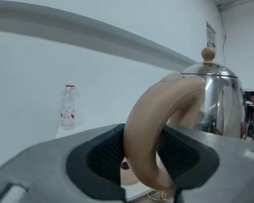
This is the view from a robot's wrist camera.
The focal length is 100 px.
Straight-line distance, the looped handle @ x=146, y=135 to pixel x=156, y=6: 98 centimeters.
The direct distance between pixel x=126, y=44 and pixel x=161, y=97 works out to 80 centimeters.
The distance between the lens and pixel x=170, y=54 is 91 centimeters.
